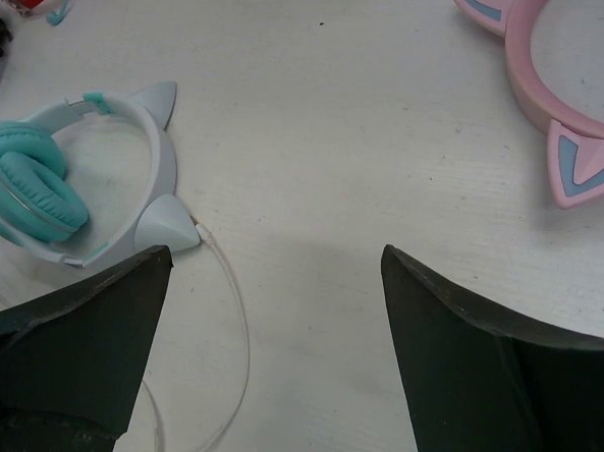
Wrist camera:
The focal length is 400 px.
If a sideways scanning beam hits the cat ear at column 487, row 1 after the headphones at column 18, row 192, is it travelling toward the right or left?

right

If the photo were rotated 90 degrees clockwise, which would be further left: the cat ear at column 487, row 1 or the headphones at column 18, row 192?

the headphones

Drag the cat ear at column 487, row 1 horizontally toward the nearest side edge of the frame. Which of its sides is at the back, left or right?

left

